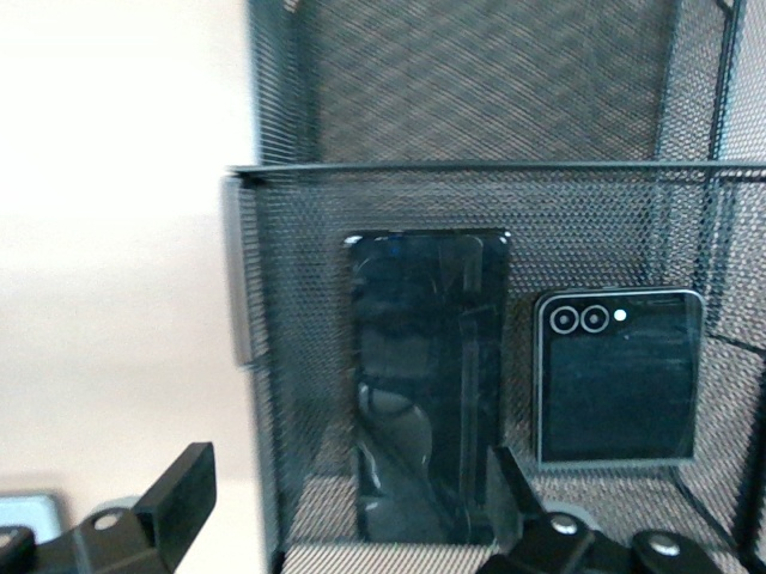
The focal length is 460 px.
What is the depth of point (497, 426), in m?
0.216
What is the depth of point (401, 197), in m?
0.211
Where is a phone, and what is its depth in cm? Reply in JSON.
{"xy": [615, 349], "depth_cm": 20.4}
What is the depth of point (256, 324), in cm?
21.1
